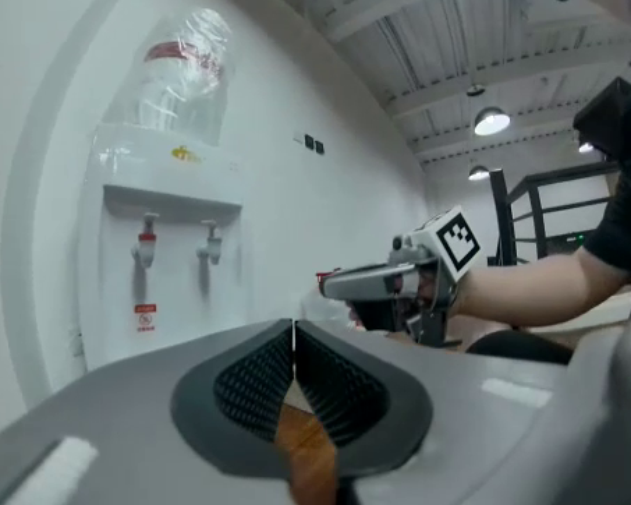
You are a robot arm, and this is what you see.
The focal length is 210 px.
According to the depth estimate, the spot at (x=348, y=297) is 23.0 cm from the camera.
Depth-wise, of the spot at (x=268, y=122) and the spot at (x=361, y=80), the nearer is the spot at (x=268, y=122).
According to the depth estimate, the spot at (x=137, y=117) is 26.2 cm from the camera.
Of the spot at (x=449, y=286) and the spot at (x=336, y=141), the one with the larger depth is the spot at (x=336, y=141).
